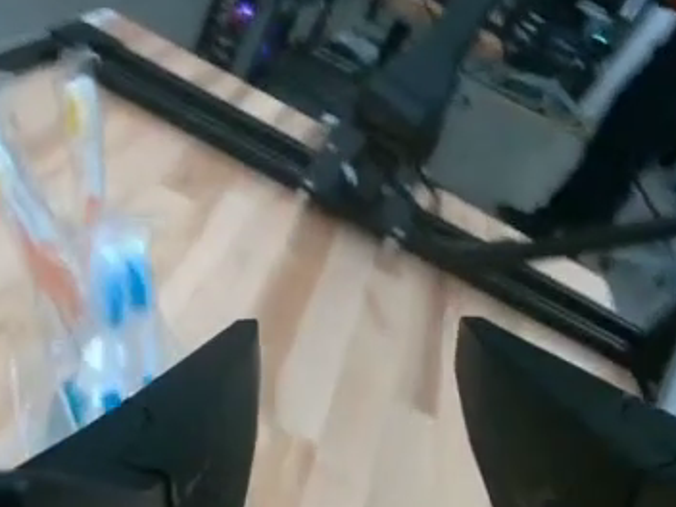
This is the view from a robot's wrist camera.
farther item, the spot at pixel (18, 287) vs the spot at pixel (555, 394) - The spot at pixel (18, 287)
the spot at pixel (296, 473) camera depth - 16.0 inches
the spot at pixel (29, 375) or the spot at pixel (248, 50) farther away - The spot at pixel (248, 50)
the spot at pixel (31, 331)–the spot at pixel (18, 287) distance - 1.6 inches
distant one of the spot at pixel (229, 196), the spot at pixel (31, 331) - The spot at pixel (229, 196)
